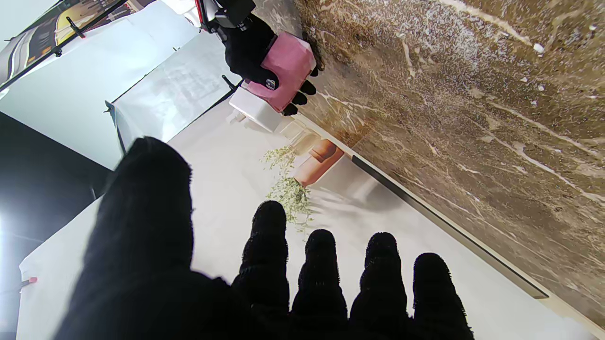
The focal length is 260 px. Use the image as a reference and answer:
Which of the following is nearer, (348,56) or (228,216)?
(348,56)

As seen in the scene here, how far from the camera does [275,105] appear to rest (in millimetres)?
392

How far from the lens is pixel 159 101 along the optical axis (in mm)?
2515

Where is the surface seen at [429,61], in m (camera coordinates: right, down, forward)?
(0.116, -0.105, 0.241)

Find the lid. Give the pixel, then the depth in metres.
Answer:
[255,111], 0.376 metres

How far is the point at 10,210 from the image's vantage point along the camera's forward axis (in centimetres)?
259.6

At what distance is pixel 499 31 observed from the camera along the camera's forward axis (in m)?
0.17

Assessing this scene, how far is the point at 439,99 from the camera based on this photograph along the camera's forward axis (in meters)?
0.27

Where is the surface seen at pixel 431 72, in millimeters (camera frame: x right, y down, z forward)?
(121, -98, 248)

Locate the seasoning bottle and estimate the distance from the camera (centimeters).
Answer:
[283,70], 37.3 centimeters

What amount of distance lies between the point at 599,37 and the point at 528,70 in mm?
42

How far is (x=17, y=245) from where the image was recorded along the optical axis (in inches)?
98.76

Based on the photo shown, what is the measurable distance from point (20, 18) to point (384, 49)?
3.46 meters

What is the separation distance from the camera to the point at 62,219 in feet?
9.55

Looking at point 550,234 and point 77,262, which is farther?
point 77,262

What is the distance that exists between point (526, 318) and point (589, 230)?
316mm

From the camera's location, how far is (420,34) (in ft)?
0.74

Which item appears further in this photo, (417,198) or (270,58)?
(417,198)

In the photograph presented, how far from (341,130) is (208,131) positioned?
26.77 inches
